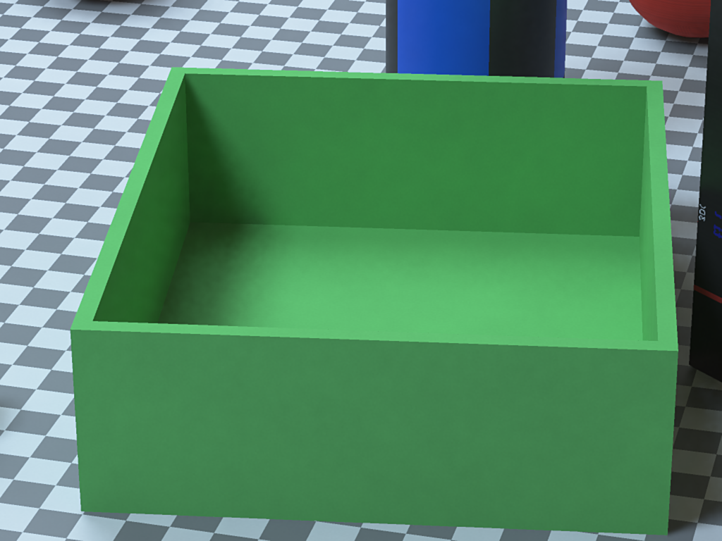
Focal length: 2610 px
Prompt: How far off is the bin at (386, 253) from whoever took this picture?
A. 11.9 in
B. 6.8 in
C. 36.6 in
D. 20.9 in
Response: C. 36.6 in

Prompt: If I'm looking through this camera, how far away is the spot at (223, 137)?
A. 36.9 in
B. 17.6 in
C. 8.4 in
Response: A. 36.9 in

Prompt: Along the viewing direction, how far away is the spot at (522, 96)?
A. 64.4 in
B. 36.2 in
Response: B. 36.2 in

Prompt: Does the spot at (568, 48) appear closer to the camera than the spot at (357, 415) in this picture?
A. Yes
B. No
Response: B. No

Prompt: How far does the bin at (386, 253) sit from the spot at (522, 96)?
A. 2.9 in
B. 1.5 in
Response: A. 2.9 in

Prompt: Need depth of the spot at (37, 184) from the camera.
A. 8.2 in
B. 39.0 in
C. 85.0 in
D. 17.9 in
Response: B. 39.0 in

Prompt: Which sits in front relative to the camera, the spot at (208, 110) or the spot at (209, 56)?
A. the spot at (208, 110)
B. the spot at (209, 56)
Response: A. the spot at (208, 110)

